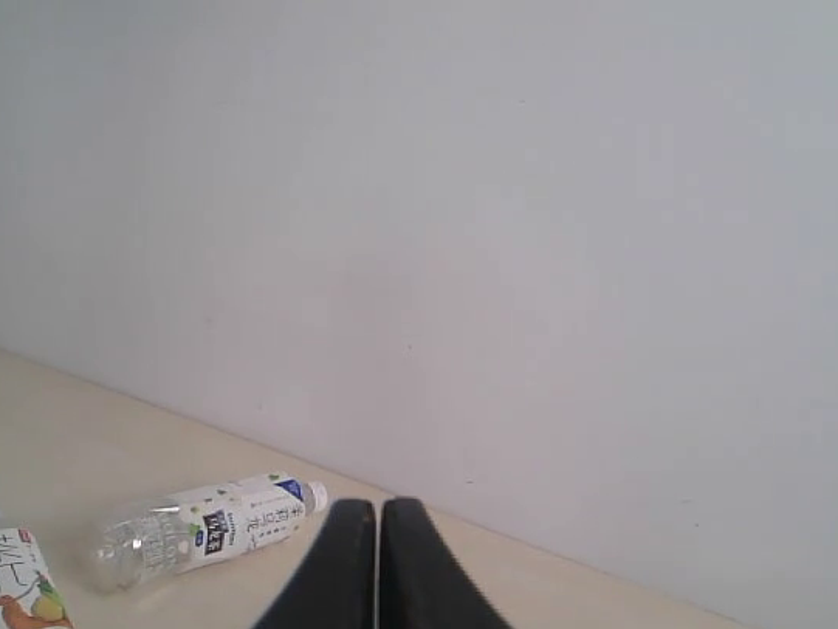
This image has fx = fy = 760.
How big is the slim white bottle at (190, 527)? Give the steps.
Actual size ≈ 21.8 cm
Edge pixels: (86, 558), (325, 489)
Size in pixels = √((325 − 86)² + (558 − 489)²) = 249 px
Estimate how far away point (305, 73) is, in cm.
73.3
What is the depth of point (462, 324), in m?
0.742
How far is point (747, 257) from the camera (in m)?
0.631
